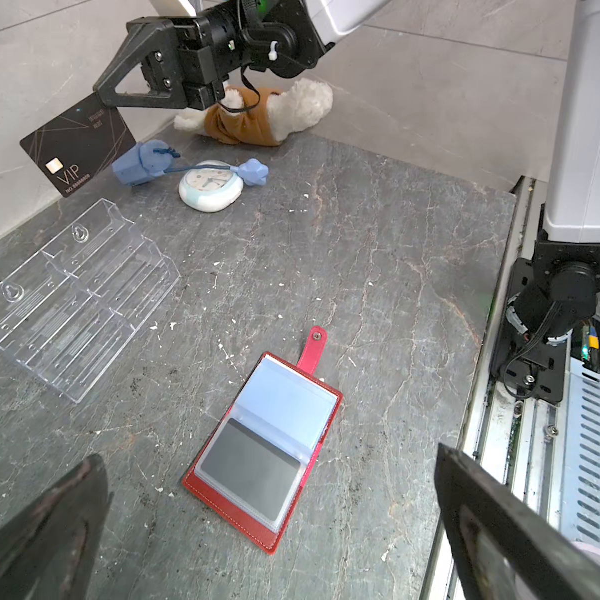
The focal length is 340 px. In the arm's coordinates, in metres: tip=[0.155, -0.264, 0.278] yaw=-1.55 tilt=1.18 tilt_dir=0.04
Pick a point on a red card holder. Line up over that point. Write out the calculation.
Red card holder: pixel (267, 538)
Going straight down, the gripper lands at: (286, 558)
Gap right in the image ≈ -0.016 m
Gap up in the image ≈ 0.012 m
Image right, in the arm's axes = (cos(yaw), sin(yaw)) = (cos(-1.55), sin(-1.55)) = (0.021, -1.000)
Image up, in the arm's axes = (-sin(yaw), cos(yaw)) = (1.000, 0.021)
Move = gap right × image right + gap up × image up = -0.016 × (0.021, -1.000) + 0.012 × (1.000, 0.021) = (0.012, 0.016) m
New position = tip + move = (0.155, -0.264) + (0.012, 0.016) = (0.167, -0.248) m
Distance to move = √(0.012² + 0.016²) = 0.02000 m
Lined up to begin with (within 0.02 m)? 0.02000 ≥ 0.02, so no
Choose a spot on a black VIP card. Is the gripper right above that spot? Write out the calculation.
Black VIP card: pixel (77, 144)
Going straight down, the gripper lands at: (286, 558)
Gap right in the image ≈ -0.173 m
Gap up in the image ≈ 0.261 m
Image right, in the arm's axes = (cos(yaw), sin(yaw)) = (cos(-1.55), sin(-1.55)) = (0.021, -1.000)
Image up, in the arm's axes = (-sin(yaw), cos(yaw)) = (1.000, 0.021)
Move = gap right × image right + gap up × image up = -0.173 × (0.021, -1.000) + 0.261 × (1.000, 0.021) = (0.257, 0.178) m
New position = tip + move = (0.155, -0.264) + (0.257, 0.178) = (0.412, -0.086) m
Distance to move = √(0.257² + 0.178²) = 0.313 m
Lined up (within 0.02 m)? 0.313 ≥ 0.02, so no
